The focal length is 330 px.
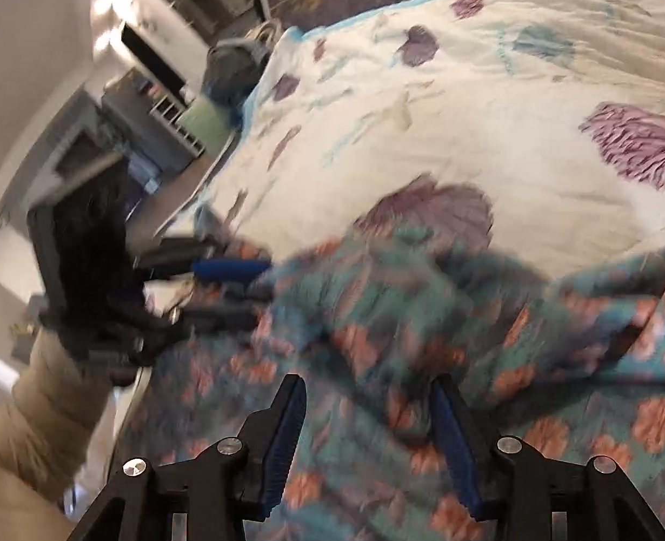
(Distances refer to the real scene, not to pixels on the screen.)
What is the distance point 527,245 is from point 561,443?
0.332ft

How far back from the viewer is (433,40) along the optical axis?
1.645 feet

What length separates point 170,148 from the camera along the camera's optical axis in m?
3.749

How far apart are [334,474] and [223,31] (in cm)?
396.2

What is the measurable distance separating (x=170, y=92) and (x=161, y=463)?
4351 millimetres

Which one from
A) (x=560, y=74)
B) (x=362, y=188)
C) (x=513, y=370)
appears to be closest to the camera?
(x=513, y=370)

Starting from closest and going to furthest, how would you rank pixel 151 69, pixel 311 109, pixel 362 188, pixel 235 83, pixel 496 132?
pixel 496 132, pixel 362 188, pixel 311 109, pixel 235 83, pixel 151 69

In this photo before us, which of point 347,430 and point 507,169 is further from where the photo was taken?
point 507,169

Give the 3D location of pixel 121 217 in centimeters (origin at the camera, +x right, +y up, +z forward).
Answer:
(-15.3, 4.0, 20.4)

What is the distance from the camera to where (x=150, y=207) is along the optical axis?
13.170ft

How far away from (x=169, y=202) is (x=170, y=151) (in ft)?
2.746

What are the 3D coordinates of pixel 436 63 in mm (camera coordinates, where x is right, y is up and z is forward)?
(175, 383, 503)

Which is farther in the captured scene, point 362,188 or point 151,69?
point 151,69

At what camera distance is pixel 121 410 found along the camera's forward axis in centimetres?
34.4

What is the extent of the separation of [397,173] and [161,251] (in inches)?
7.46

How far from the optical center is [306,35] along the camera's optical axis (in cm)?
93.2

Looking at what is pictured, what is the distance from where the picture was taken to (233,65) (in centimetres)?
98.9

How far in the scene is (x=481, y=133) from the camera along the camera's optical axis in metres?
0.226

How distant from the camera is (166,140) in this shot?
12.042 ft

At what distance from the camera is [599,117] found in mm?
166

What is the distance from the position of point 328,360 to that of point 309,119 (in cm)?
52.6

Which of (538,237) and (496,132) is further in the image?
(496,132)

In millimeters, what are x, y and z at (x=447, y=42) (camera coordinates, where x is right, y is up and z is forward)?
(192, 420, 476)
